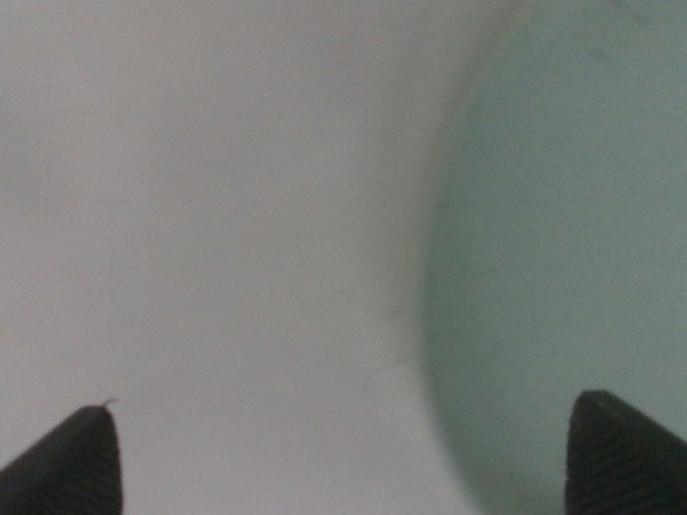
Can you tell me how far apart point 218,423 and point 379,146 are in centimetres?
7.7

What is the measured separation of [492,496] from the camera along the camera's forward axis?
19.3 centimetres

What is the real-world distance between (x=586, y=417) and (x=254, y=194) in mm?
92

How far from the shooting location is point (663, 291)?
199 mm

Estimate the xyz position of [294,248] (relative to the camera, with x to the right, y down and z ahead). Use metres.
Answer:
(-0.012, -0.002, 0.175)

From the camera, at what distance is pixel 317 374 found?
18.2cm

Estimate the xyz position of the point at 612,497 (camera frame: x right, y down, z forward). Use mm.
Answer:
(37, 33, 102)

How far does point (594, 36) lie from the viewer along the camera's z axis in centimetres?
18.0

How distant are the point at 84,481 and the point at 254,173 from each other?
8.7cm

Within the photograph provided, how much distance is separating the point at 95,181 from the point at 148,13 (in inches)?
1.49

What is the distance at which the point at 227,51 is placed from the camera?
16.5 centimetres

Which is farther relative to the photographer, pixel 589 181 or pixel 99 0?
pixel 589 181

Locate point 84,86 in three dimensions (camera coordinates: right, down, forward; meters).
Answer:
(-0.056, -0.037, 0.160)

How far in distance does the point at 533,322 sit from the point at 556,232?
0.077ft

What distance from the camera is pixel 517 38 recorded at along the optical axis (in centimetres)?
17.7

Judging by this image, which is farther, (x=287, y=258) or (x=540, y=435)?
(x=540, y=435)

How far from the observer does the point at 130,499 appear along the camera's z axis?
0.178 m

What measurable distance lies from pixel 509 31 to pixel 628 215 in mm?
56

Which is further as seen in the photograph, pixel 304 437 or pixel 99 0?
pixel 304 437

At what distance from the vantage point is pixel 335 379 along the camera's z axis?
184 millimetres

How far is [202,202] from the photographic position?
0.169m
